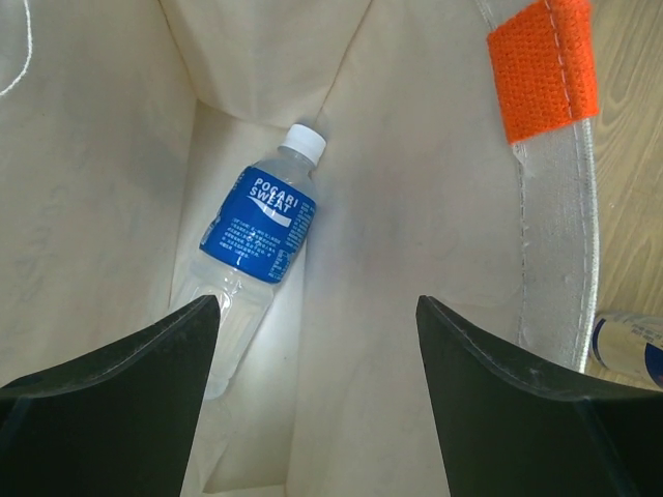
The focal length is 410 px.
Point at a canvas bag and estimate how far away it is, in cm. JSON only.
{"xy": [102, 197], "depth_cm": 20.4}
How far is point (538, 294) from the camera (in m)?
0.128
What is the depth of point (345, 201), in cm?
27.1
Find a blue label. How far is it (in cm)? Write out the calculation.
Position in the image: (256, 233)
Endpoints: (237, 267), (284, 183)
Apparent span = sqrt((284 - 237)**2 + (267 - 183)**2) = 96 px
Physical span ~ 6.6 cm
Distance from the camera = focal length * physical span / apparent span = 410 * 6.6 / 96 = 28.2 cm
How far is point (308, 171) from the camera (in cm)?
32.1
